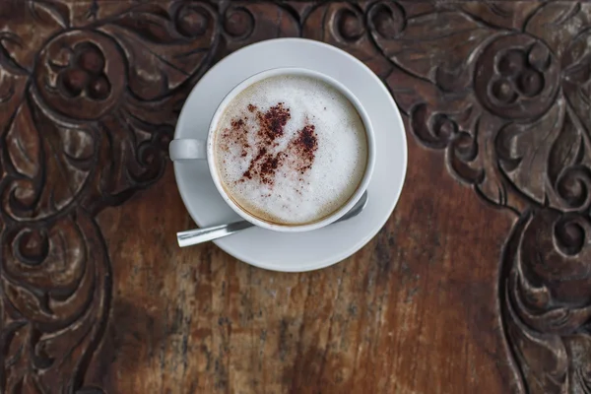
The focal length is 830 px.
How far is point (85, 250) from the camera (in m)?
0.607
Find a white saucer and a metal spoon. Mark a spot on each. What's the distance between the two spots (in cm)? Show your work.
White saucer: at (316, 239), depth ≈ 56.3 cm
Metal spoon: at (243, 225), depth ≈ 55.4 cm
Offset in the image plane ≈ 5.0 cm
Depth offset = 56.3 - 55.4 = 0.9 cm
Straight-line distance = √(offset in the image plane² + depth offset²) = √(5.0² + 0.9²) = 5.1 cm
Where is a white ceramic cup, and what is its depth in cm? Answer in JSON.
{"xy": [208, 150], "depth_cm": 52.2}
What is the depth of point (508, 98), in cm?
61.1
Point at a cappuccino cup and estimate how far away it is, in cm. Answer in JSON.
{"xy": [288, 149], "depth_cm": 52.4}
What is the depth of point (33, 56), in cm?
61.2
